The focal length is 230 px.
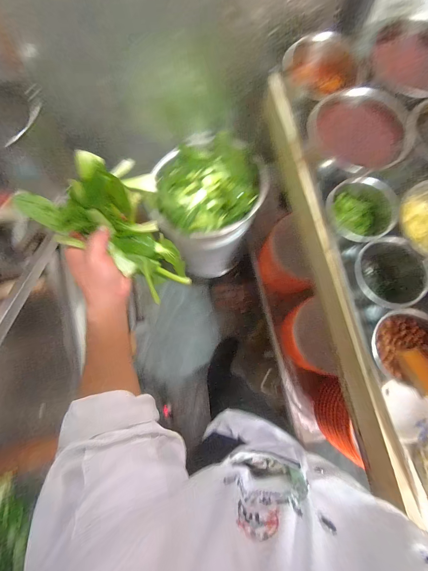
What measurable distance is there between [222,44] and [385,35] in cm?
32.1

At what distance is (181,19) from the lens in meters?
0.47

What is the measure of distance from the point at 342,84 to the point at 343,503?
69.6cm

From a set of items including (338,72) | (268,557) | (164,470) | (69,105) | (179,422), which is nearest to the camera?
(268,557)

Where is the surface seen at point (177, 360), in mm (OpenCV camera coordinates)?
(-188, 388, 1209)

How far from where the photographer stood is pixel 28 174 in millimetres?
601

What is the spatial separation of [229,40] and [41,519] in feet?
2.71

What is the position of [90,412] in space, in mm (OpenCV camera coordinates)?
(-152, 156, 286)

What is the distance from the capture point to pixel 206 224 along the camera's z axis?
625 mm

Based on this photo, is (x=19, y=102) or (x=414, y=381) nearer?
(x=414, y=381)

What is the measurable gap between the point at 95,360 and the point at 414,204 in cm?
61.0

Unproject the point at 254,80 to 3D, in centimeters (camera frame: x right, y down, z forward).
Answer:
(9.9, -49.8, 56.7)

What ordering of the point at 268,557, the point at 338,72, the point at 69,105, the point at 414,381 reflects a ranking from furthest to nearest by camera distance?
the point at 69,105 → the point at 338,72 → the point at 414,381 → the point at 268,557

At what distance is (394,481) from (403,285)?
308 millimetres

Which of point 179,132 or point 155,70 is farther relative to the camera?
point 179,132

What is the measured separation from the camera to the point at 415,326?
1.241ft

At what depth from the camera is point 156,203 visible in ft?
2.03

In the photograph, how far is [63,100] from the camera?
53.1 centimetres

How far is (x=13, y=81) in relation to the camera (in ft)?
1.56

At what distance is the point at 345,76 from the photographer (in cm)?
47.6

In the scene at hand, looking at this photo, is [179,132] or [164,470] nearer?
[164,470]

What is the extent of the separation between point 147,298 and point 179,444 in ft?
3.04

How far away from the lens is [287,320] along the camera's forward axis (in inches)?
31.46
